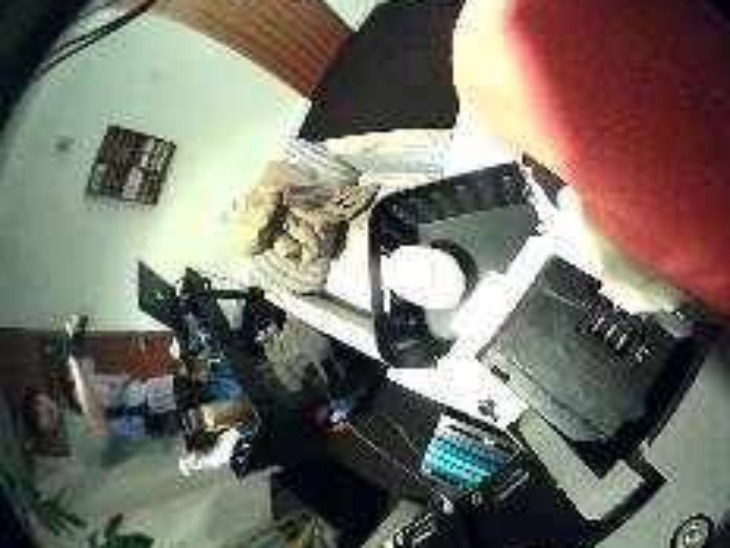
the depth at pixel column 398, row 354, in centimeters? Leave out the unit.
38.2
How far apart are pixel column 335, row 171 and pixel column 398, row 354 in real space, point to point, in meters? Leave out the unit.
0.902
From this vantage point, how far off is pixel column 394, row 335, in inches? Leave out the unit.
15.9
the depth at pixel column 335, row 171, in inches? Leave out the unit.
40.7
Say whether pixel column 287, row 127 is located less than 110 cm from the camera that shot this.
no
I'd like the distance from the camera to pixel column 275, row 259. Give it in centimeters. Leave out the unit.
93.2
